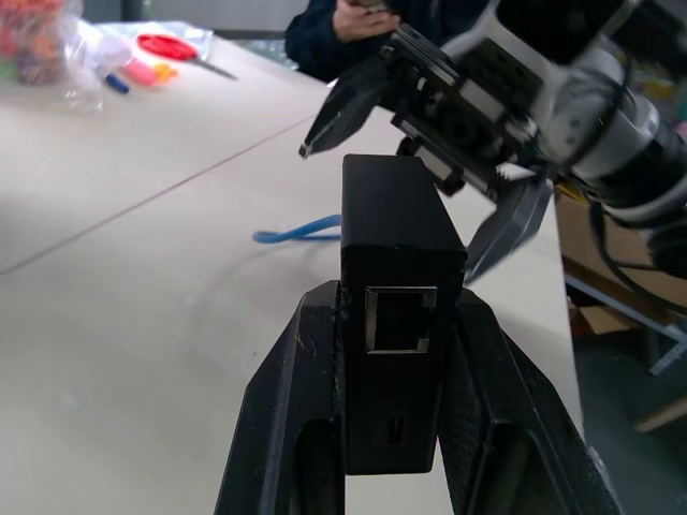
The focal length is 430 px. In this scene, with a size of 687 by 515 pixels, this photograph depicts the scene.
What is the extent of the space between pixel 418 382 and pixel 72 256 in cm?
27.4

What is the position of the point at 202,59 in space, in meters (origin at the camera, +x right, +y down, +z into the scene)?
(-0.212, -0.306, 0.635)

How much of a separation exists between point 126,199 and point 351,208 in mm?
310

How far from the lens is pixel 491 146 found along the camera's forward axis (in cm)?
17.1

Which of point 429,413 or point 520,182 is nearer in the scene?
point 429,413

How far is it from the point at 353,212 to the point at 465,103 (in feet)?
0.370

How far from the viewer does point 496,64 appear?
0.553 ft

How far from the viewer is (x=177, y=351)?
244mm

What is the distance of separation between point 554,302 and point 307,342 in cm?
38.6

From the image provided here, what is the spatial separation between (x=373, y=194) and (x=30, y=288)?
0.822 ft

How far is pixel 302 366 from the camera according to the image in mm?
65

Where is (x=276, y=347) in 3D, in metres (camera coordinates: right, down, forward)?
(-0.012, 0.015, 0.075)

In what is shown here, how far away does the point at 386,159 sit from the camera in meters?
0.107

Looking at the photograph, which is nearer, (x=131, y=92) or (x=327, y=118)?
(x=327, y=118)

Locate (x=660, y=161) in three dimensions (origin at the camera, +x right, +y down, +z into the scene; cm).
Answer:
(18.9, -5.9, 24.7)

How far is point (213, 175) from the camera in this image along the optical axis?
398mm

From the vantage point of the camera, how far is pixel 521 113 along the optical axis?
16.8cm

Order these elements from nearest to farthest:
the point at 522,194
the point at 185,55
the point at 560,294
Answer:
the point at 522,194 < the point at 560,294 < the point at 185,55

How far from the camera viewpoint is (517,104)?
0.555 ft

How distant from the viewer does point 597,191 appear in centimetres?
27.0

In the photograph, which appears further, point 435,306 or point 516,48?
point 516,48

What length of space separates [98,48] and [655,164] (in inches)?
20.46

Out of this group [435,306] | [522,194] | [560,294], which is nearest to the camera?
[435,306]
